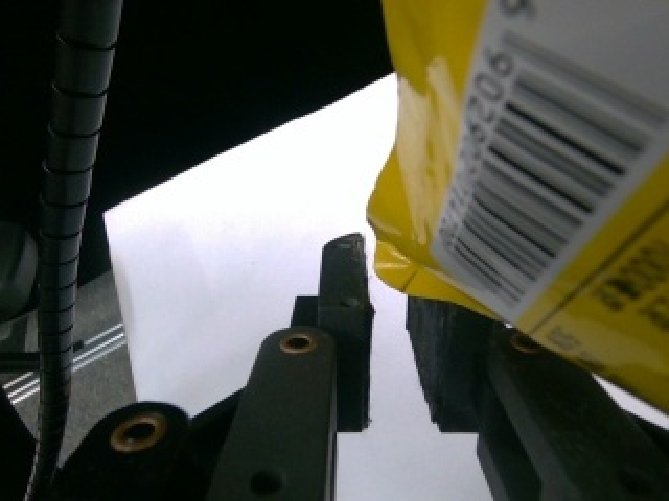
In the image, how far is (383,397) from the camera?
206 millimetres

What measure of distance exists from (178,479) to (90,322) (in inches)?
56.55

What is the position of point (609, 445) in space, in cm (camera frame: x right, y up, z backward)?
(4.1, -2.9, -6.6)

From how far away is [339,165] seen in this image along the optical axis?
0.338 metres

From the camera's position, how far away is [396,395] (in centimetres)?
20.5

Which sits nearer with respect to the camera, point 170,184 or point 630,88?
point 630,88

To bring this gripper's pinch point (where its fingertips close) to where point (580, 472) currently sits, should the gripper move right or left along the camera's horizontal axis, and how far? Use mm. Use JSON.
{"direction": "right", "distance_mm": 22}

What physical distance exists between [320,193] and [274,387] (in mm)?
250

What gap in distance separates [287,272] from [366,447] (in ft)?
0.386

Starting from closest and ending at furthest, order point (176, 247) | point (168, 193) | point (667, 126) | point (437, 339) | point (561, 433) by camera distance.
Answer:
point (667, 126)
point (561, 433)
point (437, 339)
point (176, 247)
point (168, 193)

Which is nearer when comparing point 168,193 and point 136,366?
point 136,366

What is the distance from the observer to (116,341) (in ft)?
4.116

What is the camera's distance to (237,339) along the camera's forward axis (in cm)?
25.2

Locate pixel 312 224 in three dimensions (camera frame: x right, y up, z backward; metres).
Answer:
(-0.014, 0.017, -0.302)

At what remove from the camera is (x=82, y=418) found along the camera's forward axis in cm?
111.2

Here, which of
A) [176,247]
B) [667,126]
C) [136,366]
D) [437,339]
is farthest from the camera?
[176,247]

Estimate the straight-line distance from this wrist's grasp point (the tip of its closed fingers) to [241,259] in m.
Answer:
0.197

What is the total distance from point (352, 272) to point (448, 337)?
0.030 m

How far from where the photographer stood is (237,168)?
1.222ft

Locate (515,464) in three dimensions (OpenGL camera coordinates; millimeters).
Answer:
(35, -42, -87)

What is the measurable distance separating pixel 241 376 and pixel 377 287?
0.281 ft

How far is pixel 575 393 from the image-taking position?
3.07 inches

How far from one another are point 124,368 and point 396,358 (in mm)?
1159

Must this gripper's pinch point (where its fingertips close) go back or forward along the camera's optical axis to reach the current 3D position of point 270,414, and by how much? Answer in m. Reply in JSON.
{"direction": "back", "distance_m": 0.038}

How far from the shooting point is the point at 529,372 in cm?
8.3

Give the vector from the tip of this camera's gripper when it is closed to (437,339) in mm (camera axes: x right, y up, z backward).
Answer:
(10, -13, 11)

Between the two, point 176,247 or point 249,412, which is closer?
point 249,412
